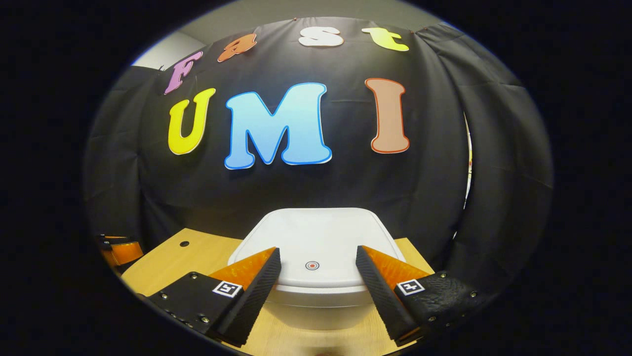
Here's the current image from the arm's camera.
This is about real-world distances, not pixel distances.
Question: The spot at (245, 71) to the spot at (206, 260), how far? Roughly is fine.
Answer: 81 cm

Question: Using depth, how far is the spot at (386, 91) from the spot at (328, 164)? Roughly is fine.
Answer: 35 cm

Question: Is it more than 76 cm from the camera to the spot at (234, 127)? Write 1 for yes and 0 for no.
Answer: 0

Question: Estimate how far from the lens the spot at (403, 228) is. Roughly is fine.
Answer: 53 cm

